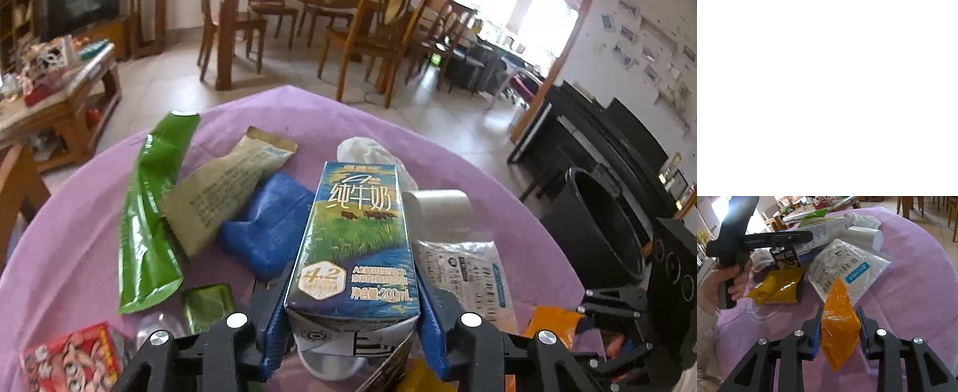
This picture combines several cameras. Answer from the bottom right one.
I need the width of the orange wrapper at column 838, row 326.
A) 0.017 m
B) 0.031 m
B
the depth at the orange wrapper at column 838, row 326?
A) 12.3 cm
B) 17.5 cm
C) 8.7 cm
C
